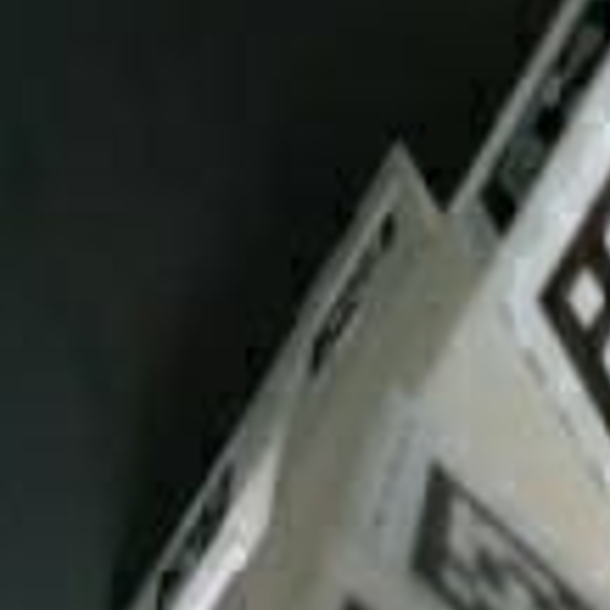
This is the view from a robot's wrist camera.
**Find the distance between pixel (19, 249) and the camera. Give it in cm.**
approximately 19.2 centimeters

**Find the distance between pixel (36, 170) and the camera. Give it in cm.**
approximately 19.0 centimeters

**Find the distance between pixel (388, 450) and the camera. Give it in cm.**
approximately 7.8 centimeters

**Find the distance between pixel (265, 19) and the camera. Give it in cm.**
approximately 18.4 centimeters

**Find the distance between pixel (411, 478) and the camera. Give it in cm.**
approximately 7.6 centimeters

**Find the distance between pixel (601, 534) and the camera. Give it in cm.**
approximately 9.3 centimeters

